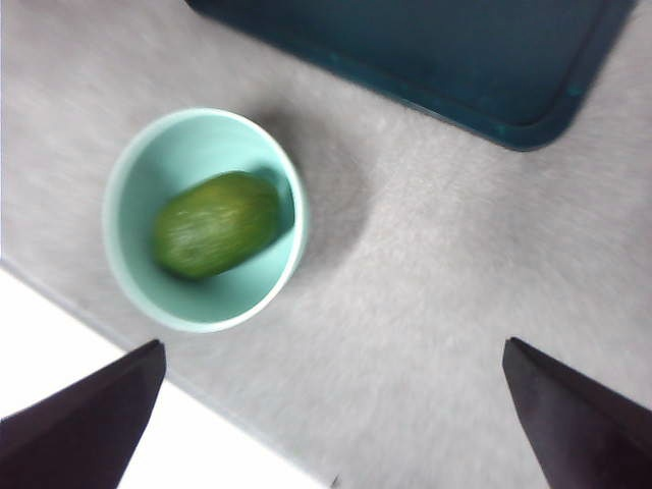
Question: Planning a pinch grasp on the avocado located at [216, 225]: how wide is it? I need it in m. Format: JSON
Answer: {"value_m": 0.051}

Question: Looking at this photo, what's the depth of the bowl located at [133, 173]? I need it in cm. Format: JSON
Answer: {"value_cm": 26.9}

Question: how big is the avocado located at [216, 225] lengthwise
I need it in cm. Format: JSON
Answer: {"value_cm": 8.3}

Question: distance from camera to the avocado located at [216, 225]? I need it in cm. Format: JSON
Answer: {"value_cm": 25.6}

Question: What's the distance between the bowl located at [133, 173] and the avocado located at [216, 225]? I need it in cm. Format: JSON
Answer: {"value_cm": 6.1}

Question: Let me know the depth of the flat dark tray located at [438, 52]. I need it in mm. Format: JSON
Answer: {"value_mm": 269}

